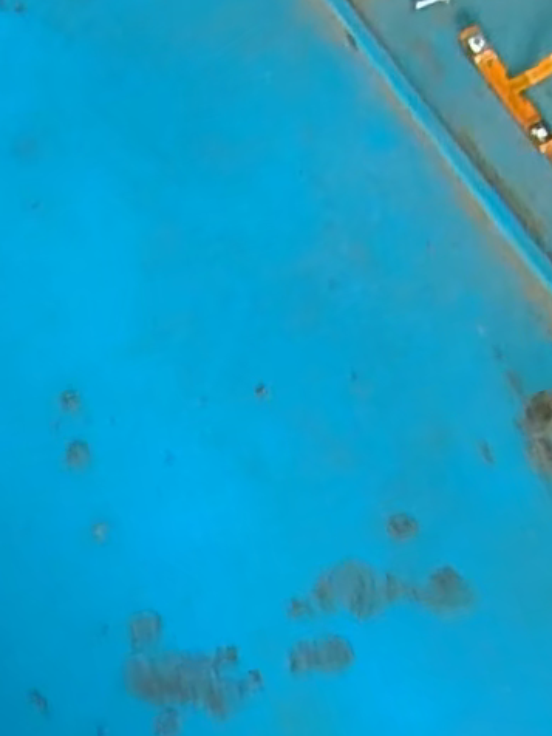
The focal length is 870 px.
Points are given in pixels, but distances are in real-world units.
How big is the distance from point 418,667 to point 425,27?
7.5 centimetres

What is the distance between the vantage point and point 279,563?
87 mm

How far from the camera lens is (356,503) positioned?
90mm

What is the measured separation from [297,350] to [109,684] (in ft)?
0.128

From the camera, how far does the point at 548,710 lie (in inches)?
3.36

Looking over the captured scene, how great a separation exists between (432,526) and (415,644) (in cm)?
1.1

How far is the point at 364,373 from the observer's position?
3.73 inches

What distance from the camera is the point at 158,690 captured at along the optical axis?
0.083 metres

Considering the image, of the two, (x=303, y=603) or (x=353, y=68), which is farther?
(x=353, y=68)

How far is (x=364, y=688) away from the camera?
0.084 metres

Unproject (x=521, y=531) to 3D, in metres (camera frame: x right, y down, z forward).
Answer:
(0.024, 0.016, 0.090)

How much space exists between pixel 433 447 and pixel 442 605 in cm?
1.6

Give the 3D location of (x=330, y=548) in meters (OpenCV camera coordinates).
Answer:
(0.005, 0.018, 0.089)

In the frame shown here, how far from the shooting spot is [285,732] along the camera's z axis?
0.271 ft

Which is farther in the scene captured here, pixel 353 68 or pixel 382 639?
pixel 353 68

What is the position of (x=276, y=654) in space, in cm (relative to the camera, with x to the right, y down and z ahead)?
(0.0, 2.7, 8.5)

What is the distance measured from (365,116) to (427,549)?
5.0cm

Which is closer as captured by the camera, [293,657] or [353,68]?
[293,657]

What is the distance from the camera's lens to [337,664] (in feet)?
0.279

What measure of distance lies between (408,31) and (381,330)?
1.57 inches

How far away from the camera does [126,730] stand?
81 mm
